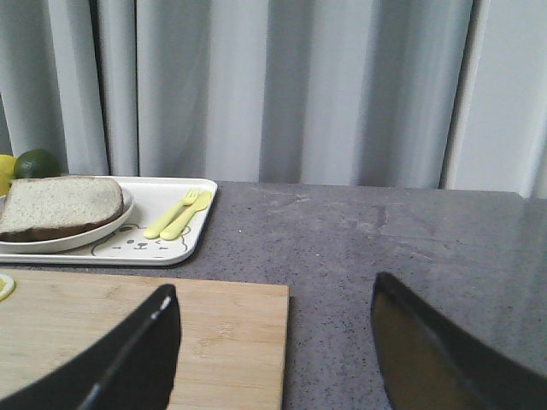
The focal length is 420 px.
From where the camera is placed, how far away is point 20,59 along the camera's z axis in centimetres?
72.1

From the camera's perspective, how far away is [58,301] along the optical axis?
403 mm

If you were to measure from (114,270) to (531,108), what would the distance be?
0.663 m

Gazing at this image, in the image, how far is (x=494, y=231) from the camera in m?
0.589

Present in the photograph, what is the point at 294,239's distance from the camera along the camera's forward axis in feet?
1.826

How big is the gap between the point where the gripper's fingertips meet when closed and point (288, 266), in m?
0.384

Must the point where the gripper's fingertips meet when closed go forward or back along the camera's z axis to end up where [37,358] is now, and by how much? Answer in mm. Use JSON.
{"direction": "forward", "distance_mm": 219}

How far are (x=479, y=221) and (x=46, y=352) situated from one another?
1.857 ft

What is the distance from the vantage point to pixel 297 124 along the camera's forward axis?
74.3cm

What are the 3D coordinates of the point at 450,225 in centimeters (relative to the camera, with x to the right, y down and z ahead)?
(25.8, 4.3, 60.6)

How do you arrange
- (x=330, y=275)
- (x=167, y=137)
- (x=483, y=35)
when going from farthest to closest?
(x=167, y=137) > (x=483, y=35) > (x=330, y=275)

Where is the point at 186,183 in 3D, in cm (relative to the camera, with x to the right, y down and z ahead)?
(-14.2, -2.0, 70.9)

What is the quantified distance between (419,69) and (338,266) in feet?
1.279

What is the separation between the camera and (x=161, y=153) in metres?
0.768

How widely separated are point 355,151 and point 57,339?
54.4cm

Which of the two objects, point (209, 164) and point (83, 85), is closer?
point (83, 85)

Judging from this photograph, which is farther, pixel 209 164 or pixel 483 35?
pixel 209 164

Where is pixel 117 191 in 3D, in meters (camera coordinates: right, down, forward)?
(-0.203, -0.005, 0.559)

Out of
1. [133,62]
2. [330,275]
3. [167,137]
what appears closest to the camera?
[330,275]

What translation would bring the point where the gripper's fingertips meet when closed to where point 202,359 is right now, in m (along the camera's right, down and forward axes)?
(-0.057, 0.099, 0.220)

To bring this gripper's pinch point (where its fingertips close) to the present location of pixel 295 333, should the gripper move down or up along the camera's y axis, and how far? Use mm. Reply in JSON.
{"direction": "down", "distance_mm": 96}

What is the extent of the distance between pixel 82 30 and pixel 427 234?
0.610 meters

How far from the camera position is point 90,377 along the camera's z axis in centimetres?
7.1

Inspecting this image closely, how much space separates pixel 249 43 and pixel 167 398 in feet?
2.159

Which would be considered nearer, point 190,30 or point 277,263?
point 277,263

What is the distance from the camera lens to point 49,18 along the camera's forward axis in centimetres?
70.8

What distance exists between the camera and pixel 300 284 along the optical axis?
0.462 meters
